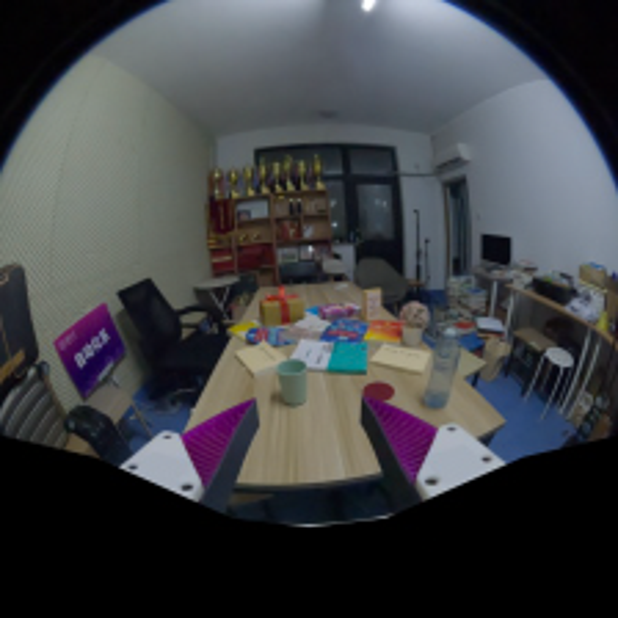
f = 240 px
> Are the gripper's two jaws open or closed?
Open
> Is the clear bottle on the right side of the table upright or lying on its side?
Upright
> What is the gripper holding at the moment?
Nothing
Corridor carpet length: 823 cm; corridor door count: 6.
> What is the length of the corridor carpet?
The corridor carpet is 823 cm long.
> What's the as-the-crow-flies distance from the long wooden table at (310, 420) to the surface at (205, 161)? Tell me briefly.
Straight line: 3.84 m.
